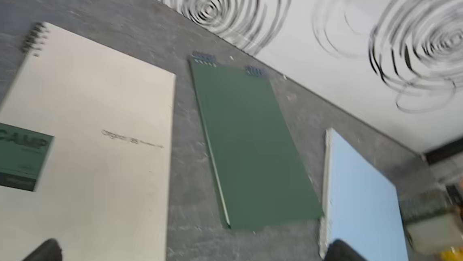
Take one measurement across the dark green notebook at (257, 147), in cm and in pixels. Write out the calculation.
True span ≈ 25.8 cm
Edge pixels: (241, 69), (274, 224)
Apparent span = √((274 - 241)² + (224 - 69)²) = 158 px
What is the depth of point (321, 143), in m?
0.534
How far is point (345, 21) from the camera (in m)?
0.559
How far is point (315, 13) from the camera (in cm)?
55.5
